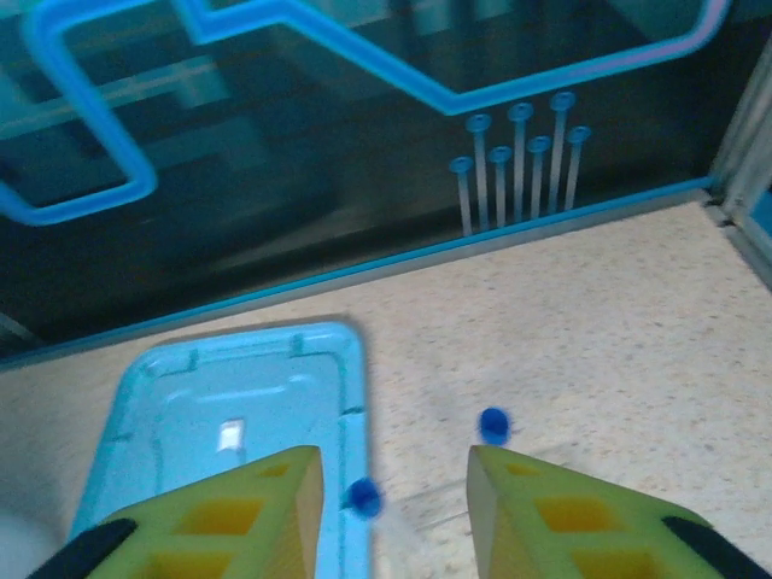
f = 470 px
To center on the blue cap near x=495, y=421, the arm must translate right.
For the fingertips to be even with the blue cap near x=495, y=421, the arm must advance 4.1 in.
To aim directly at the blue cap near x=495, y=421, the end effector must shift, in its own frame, down.
